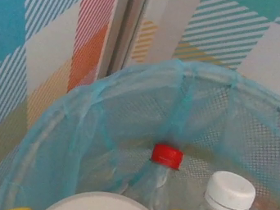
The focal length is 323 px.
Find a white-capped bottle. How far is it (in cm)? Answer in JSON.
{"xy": [228, 197], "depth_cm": 21.7}
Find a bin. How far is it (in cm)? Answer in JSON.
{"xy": [166, 69], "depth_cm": 24.7}
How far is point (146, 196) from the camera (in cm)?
31.3
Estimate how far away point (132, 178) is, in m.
0.340
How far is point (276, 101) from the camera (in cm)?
25.4
